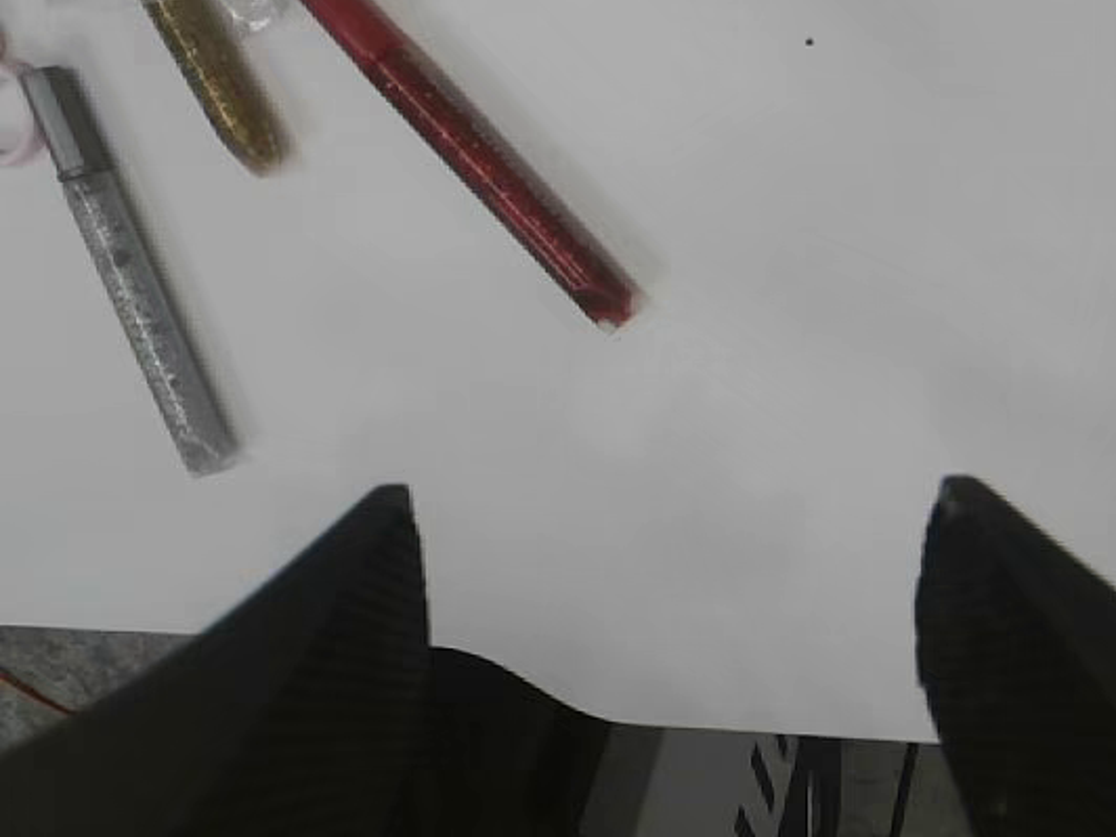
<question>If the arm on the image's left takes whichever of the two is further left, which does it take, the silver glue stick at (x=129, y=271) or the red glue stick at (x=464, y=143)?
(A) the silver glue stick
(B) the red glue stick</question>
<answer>A</answer>
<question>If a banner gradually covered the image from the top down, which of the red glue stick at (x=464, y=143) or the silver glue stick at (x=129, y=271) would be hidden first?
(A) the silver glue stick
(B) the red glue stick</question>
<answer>B</answer>
